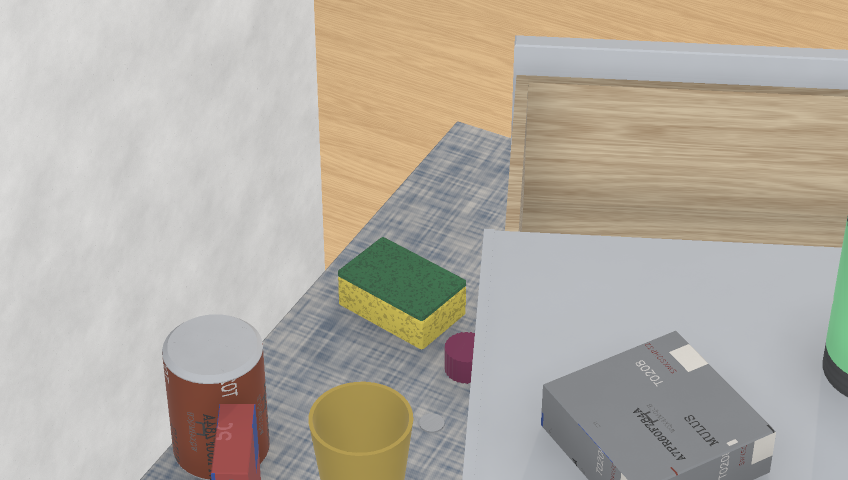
Straight-line distance, the sponge seen at (402, 292) to the can seen at (210, 380): 0.8 feet.
The distance between the lens and the box seen at (656, 418) is 3.2 feet.
Seen from the camera, the cap seen at (459, 356) lies at a depth of 5.2 feet.
The offset in depth of the sponge seen at (402, 292) relative to the spot at (400, 442) is 0.7 feet.
Along the camera's viewing axis, the can seen at (210, 380) is 4.7 feet out.
A straight line from the cap seen at (459, 356) to the spot at (826, 374) would be 1.9 feet long.
Measured from the camera, the spot at (624, 38) is 10.1 feet away.
